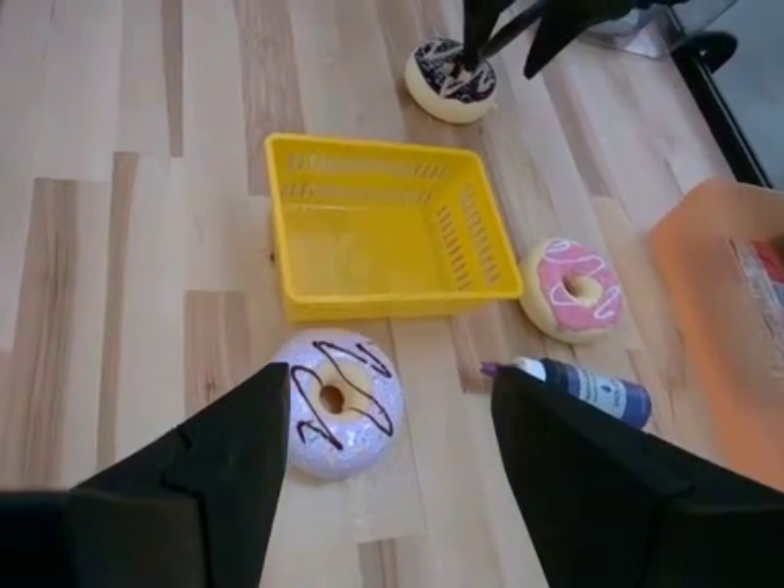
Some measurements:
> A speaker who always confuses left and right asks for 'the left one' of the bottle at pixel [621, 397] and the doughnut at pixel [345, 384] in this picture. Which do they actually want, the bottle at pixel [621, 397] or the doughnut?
the bottle
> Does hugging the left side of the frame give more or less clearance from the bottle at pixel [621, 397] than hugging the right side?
more
